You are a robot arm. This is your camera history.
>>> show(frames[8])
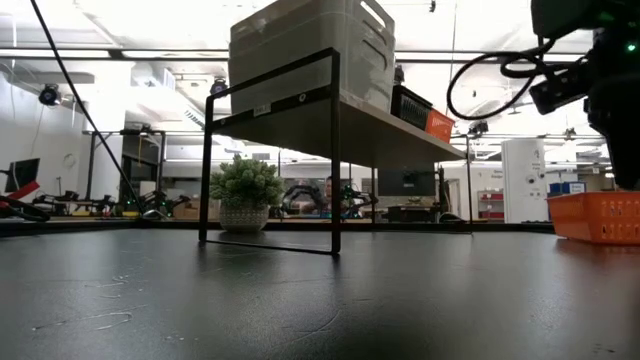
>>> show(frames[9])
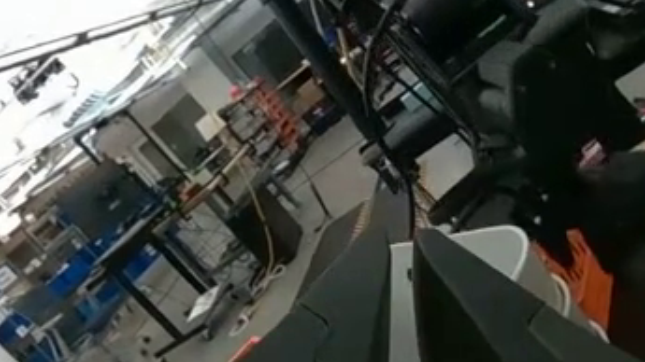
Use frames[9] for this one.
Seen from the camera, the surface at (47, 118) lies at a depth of 5.01 m.
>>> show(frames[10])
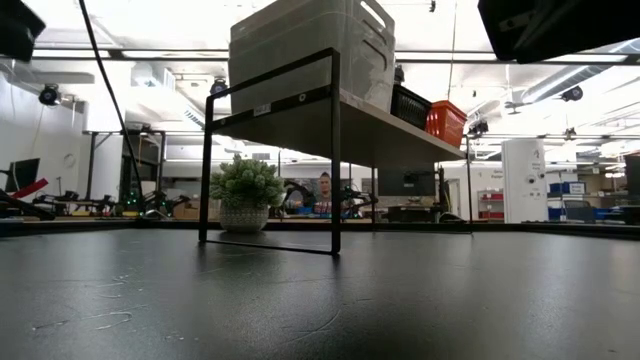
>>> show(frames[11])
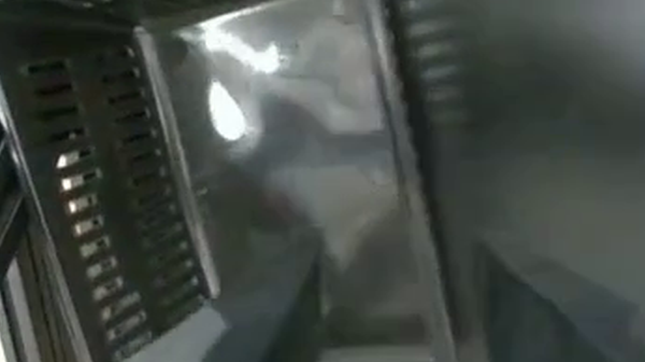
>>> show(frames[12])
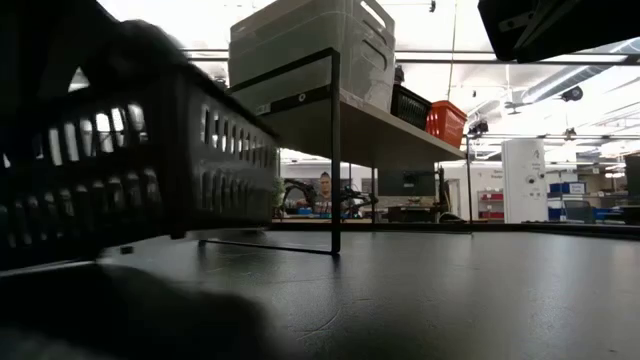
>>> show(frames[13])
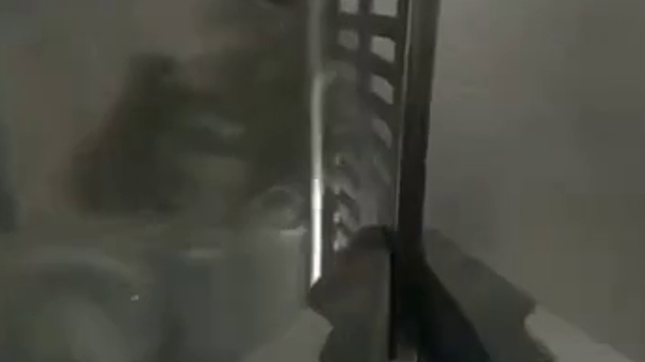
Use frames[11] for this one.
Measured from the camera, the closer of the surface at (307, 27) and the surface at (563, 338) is the surface at (563, 338).
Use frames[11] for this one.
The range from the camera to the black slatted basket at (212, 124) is 0.21 m.
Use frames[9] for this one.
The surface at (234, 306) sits 4.39 m from the camera.
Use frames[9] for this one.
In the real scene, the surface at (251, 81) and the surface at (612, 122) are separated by 4.52 m, point to point.
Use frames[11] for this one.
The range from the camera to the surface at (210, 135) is 0.21 m.
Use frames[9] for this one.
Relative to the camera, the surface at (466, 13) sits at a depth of 0.42 m.
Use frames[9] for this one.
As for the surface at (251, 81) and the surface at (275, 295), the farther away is the surface at (251, 81).
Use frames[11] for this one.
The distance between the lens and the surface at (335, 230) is 0.21 m.
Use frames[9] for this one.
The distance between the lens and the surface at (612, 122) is 0.97 m.
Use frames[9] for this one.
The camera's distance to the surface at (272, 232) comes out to 4.49 m.
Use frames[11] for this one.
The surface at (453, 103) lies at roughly 0.18 m from the camera.
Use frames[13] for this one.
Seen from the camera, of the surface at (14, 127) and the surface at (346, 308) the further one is the surface at (14, 127).
